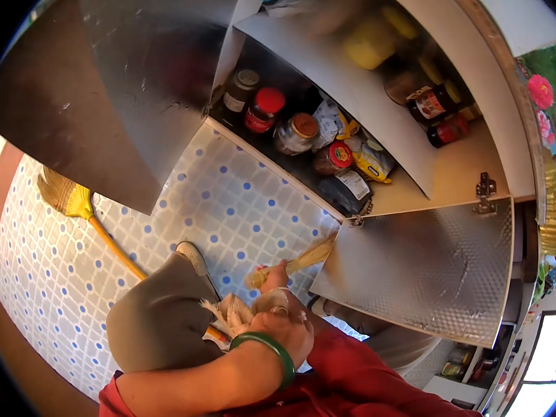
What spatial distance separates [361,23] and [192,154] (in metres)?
0.64

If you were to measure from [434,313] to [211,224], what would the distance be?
635 millimetres

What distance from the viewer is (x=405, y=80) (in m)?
0.41

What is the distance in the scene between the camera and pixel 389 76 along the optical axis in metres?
0.46

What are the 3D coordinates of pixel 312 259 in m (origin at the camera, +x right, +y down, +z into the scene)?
(0.110, 0.165, 0.665)

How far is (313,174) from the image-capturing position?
2.350 ft

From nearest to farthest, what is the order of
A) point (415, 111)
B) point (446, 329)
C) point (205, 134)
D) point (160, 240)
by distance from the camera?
point (446, 329)
point (415, 111)
point (160, 240)
point (205, 134)

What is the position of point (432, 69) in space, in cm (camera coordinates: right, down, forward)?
(38.7, -35.9, 34.5)

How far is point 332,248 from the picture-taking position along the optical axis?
0.72 meters

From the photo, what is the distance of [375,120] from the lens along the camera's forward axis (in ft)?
1.38

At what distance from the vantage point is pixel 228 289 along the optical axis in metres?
0.64

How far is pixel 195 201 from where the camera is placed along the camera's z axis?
0.63 m

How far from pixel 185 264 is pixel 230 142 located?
436mm

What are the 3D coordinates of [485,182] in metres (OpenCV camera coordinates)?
(0.455, -0.058, 0.296)

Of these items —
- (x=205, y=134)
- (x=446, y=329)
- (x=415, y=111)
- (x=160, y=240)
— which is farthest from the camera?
(x=205, y=134)

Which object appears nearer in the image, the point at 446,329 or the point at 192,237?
the point at 446,329

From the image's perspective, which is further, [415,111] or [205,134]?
[205,134]

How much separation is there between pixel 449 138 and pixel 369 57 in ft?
1.08

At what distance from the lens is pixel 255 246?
691 millimetres

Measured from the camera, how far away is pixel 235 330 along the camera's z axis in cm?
21.8

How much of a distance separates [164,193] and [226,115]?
1.035 feet

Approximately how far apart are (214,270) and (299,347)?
49.7cm
